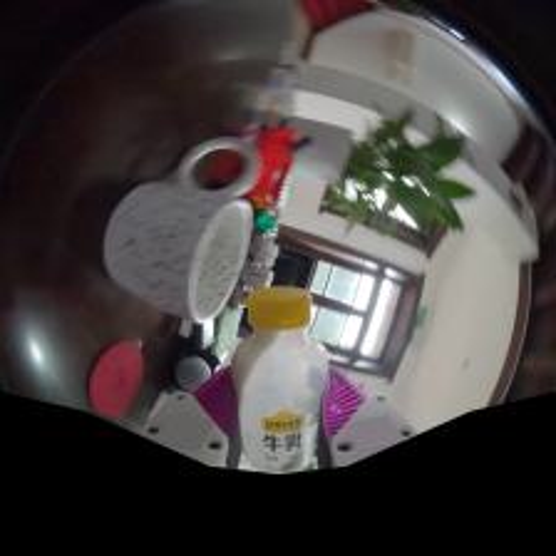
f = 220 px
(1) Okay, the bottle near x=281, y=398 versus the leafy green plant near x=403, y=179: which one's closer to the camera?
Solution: the bottle
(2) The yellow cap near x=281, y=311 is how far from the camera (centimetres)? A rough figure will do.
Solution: 10 centimetres
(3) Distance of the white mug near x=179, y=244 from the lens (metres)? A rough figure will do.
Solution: 0.10 metres
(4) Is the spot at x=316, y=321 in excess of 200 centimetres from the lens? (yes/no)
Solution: yes
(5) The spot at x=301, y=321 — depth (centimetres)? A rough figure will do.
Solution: 10 centimetres
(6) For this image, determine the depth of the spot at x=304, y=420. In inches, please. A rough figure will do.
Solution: 4 inches
